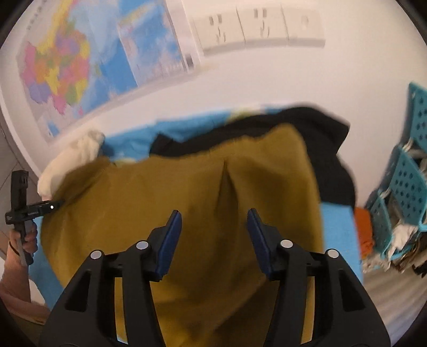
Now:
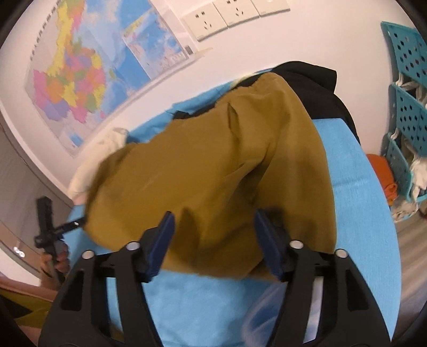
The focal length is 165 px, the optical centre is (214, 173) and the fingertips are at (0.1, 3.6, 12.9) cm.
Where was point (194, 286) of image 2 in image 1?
out of view
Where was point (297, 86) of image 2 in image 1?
[307, 149]
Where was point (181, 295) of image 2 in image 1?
out of view
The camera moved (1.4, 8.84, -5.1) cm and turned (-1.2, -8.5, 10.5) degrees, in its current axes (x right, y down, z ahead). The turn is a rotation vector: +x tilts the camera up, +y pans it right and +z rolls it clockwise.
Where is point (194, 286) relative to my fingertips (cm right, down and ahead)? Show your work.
Match in image 1: out of view, so can't triangulate
Estimated depth ≈ 13.9 cm
Right of the camera ≈ -2.0 cm
Down from the camera ≈ 11.6 cm
Offset = (right, down, depth) - fingertips = (-2.0, 11.6, 13.9) - (0.1, 3.6, 12.9) = (-2.1, 8.0, 1.0) cm
Between the fingers? no
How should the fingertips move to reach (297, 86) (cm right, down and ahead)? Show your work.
Match in image 1: (307, 149)
Lens distortion: too large to triangulate
Estimated depth ≈ 23.4 cm
Right of the camera ≈ 14.6 cm
Down from the camera ≈ -15.3 cm
Offset = (right, down, depth) - fingertips = (14.6, -15.3, 23.4) - (0.1, 3.6, 12.9) = (14.5, -18.9, 10.5) cm
Between the fingers? no
